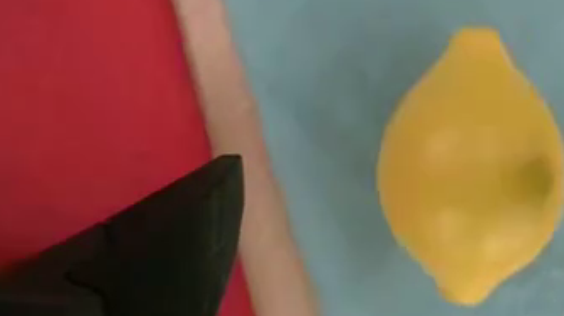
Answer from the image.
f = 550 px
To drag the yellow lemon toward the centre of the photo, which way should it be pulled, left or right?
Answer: Left.
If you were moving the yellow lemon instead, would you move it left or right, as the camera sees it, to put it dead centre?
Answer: Left.
